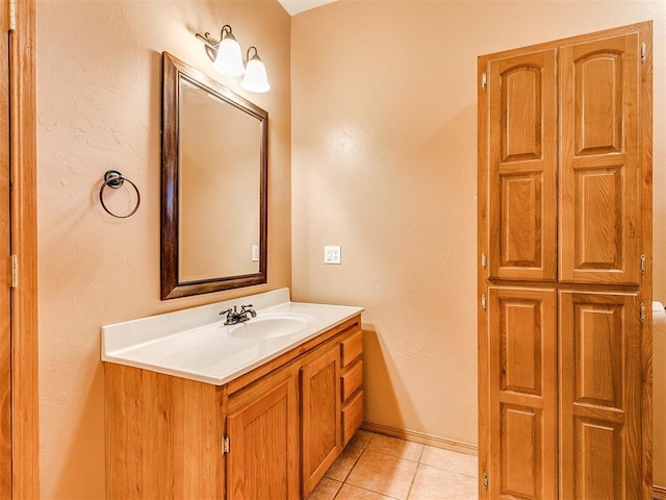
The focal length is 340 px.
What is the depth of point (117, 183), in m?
1.282
